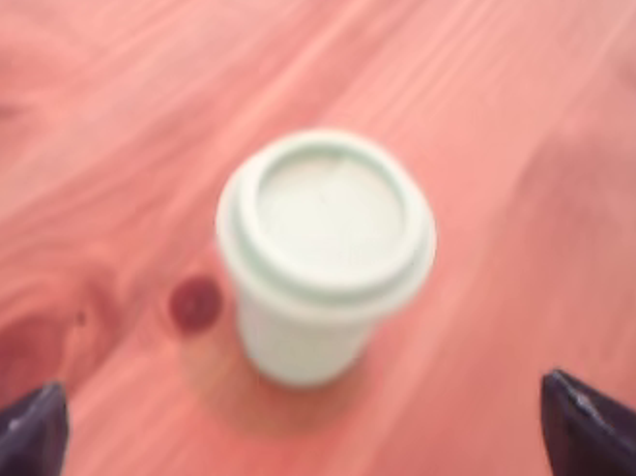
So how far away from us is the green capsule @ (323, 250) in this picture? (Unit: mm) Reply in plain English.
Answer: The distance from the camera to the green capsule @ (323, 250) is 139 millimetres.
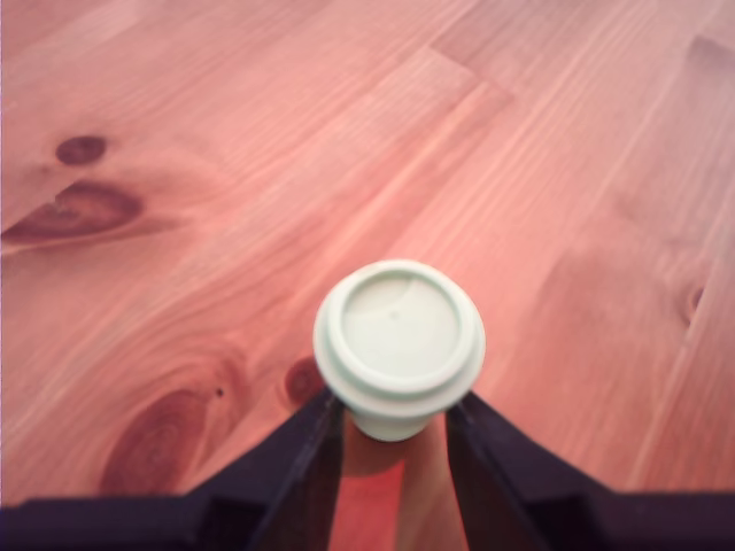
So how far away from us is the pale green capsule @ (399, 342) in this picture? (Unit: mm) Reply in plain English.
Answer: The distance from the camera to the pale green capsule @ (399, 342) is 108 millimetres.
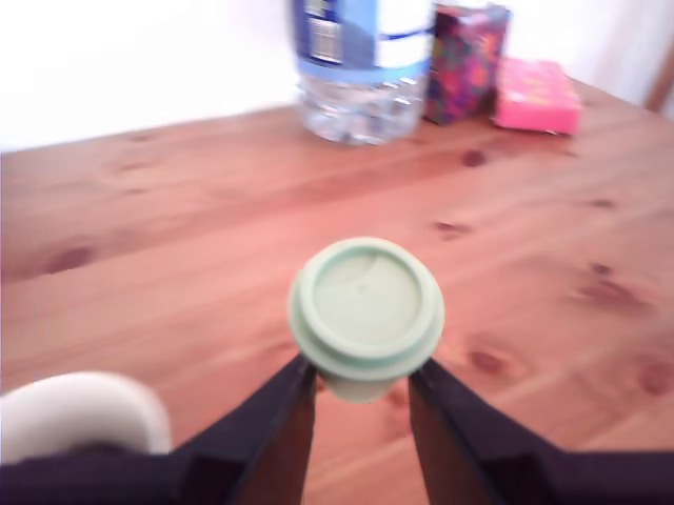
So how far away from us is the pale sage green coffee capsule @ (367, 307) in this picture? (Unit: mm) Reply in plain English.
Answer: The distance from the camera to the pale sage green coffee capsule @ (367, 307) is 107 millimetres.
